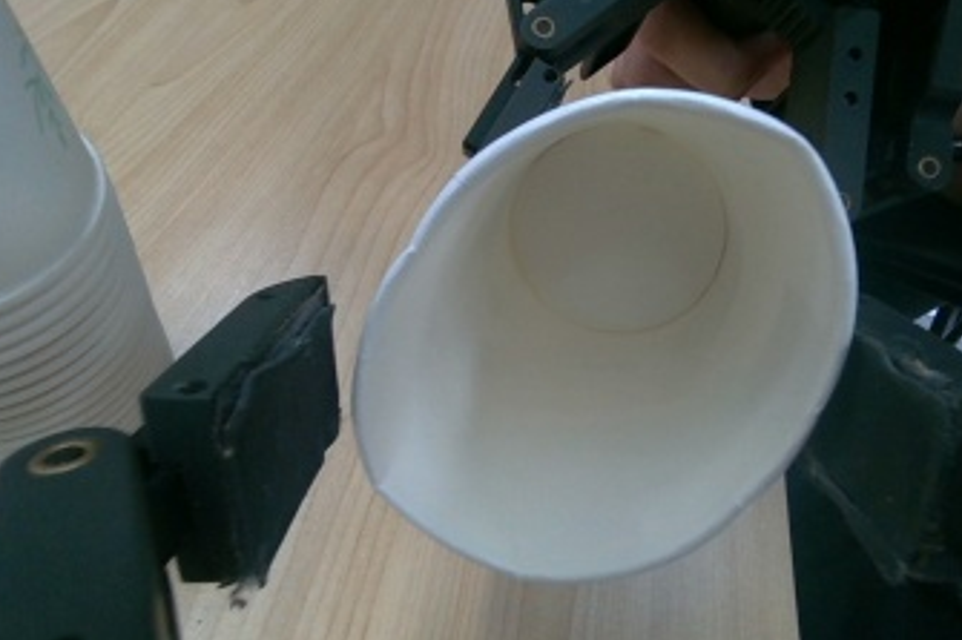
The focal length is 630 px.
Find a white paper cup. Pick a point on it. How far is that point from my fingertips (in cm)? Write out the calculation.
Where the fingertips would meet: at (572, 335), depth ≈ 11.2 cm
White paper cup: at (613, 320), depth ≈ 14.3 cm
Forward = object depth - fingertip depth = 14.3 - 11.2 = 3.1 cm
Right of the fingertips ≈ 1.2 cm
Down from the fingertips ≈ -0.3 cm
Distance = sqrt(forward^2 + right^2 + down^2) = sqrt(3.1^2 + 1.2^2 + (-0.3)^2) = 3.3 cm
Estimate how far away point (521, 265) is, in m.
0.14
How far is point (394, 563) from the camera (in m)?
0.21
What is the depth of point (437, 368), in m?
0.10
